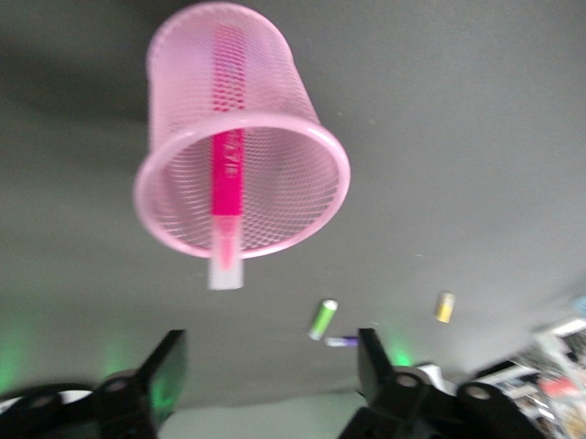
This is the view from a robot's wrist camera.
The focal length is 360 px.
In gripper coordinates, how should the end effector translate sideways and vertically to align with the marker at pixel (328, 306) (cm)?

In the end effector's frame, pointing the fingers straight at the marker at pixel (328, 306) calls for a shift of 5.6cm to the right and 8.7cm down.

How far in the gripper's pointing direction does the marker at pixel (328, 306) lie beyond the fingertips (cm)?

Something like 33.6cm.

